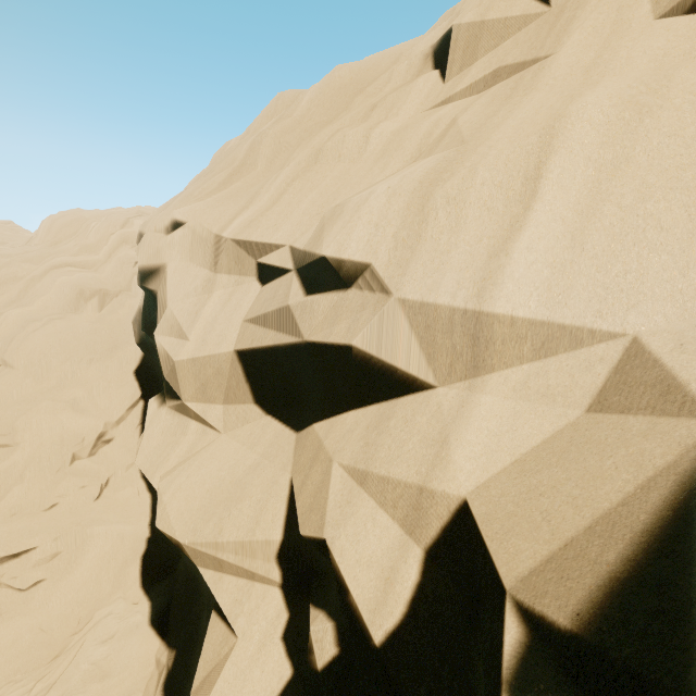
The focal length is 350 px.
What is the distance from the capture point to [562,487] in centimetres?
155

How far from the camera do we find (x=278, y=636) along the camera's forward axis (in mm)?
2961

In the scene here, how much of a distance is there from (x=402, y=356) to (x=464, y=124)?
8.51ft

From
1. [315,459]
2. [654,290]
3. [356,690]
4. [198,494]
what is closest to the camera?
[654,290]

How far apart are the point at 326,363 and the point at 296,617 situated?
86.3 inches

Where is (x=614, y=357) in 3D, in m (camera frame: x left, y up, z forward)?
(-1.46, -0.05, 1.90)

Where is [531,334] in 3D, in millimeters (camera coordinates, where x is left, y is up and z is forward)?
(-1132, 84, 2150)

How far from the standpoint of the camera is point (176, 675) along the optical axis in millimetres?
7797

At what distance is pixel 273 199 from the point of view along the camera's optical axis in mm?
4969

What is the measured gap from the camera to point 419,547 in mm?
2057

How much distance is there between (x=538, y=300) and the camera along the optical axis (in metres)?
2.13

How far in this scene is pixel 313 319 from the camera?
326 centimetres

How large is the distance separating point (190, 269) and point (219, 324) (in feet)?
4.87

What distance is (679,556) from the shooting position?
3.31 feet

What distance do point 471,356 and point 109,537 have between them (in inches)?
573

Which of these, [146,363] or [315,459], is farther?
[146,363]

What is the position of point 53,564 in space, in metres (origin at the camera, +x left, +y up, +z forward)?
(9.52, -7.02, 11.26)

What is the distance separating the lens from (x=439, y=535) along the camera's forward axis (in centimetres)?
198

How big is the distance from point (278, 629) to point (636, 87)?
5.06 m

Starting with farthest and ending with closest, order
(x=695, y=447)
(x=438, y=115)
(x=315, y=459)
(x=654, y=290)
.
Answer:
1. (x=438, y=115)
2. (x=315, y=459)
3. (x=654, y=290)
4. (x=695, y=447)

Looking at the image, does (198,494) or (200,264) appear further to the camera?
(200,264)

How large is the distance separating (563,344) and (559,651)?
60.0 inches

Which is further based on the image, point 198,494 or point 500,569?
point 198,494
